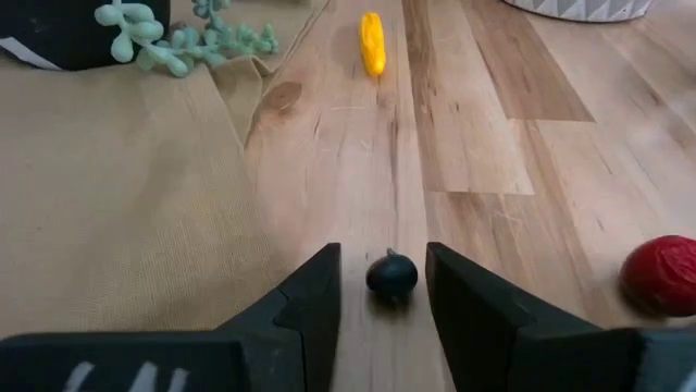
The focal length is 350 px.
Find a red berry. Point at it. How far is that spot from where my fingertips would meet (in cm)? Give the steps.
Where the fingertips would meet: pixel (388, 257), depth ≈ 10.9 cm
Red berry: pixel (663, 276), depth ≈ 9.6 cm
Ahead = object depth − fingertip depth = 9.6 − 10.9 = -1.3 cm
Right of the fingertips ≈ 7.4 cm
Down from the fingertips ≈ 0.3 cm
Total distance = √(ahead² + right² + down²) = √((-1.3)² + 7.4² + 0.3²) = 7.5 cm
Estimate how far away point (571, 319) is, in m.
0.061
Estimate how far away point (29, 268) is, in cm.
10.8
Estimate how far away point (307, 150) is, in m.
0.150
